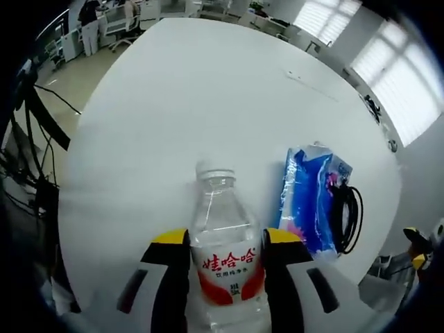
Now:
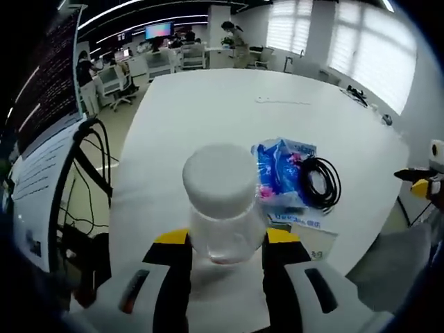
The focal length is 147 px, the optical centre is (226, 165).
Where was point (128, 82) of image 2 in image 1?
[135, 24]
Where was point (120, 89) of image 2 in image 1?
[125, 29]
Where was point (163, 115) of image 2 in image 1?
[158, 60]
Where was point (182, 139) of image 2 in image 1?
[176, 103]
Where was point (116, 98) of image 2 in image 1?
[118, 39]
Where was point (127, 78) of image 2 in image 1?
[135, 20]
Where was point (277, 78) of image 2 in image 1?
[306, 59]
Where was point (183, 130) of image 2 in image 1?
[181, 87]
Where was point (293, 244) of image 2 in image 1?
on the gripper
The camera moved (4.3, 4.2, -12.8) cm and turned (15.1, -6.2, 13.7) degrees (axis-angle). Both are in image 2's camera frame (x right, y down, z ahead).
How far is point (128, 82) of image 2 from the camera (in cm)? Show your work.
Same point in image 1: (135, 24)
Lens distortion: too large to triangulate
Depth by eye ≈ 203.0 cm
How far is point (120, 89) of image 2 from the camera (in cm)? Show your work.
Same point in image 1: (125, 29)
Lens distortion: too large to triangulate
Depth by eye ≈ 188.0 cm
